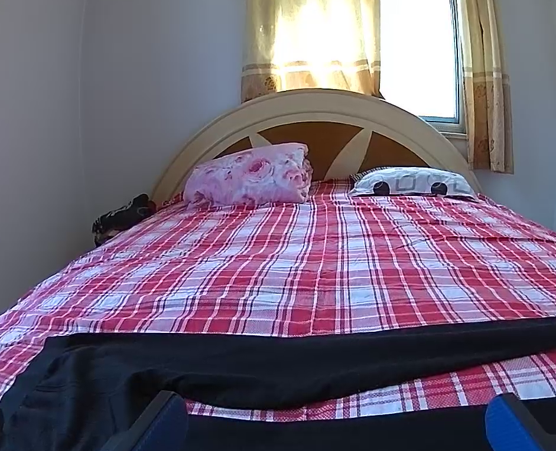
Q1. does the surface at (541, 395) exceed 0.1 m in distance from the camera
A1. Yes.

